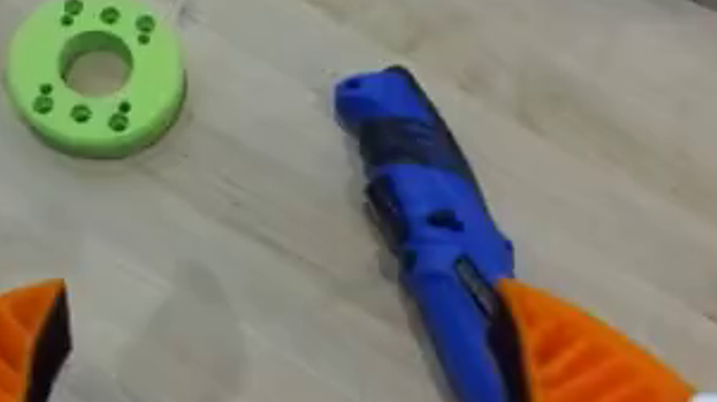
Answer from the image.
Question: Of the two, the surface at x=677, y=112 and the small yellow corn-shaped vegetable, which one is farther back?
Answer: No small yellow corn-shaped vegetable visible.

